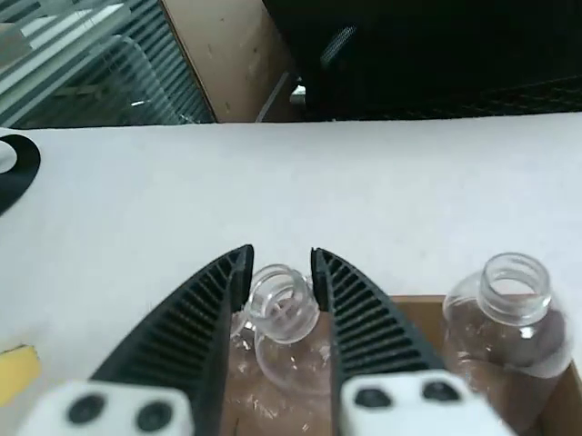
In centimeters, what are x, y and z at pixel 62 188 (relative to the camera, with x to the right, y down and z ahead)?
(-28.8, -3.6, 49.8)

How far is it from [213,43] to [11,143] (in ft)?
2.040

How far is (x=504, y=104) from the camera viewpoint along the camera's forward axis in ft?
1.569

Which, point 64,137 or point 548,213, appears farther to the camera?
point 64,137

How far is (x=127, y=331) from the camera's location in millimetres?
309

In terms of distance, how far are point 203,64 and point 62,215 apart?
0.686m

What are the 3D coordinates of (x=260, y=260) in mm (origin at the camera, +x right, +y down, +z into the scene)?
(-32, 33, 327)

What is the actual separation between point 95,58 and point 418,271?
990mm

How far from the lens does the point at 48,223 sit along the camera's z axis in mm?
447

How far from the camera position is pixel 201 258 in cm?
34.6

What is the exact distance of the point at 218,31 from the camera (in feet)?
3.501

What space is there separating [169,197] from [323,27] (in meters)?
0.262

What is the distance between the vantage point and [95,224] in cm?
42.4

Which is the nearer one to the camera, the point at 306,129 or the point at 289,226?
the point at 289,226

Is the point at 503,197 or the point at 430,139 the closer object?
the point at 503,197

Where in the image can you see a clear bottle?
[281,313]

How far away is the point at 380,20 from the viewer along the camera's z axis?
43.6cm

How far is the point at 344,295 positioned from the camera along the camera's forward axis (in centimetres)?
11.3
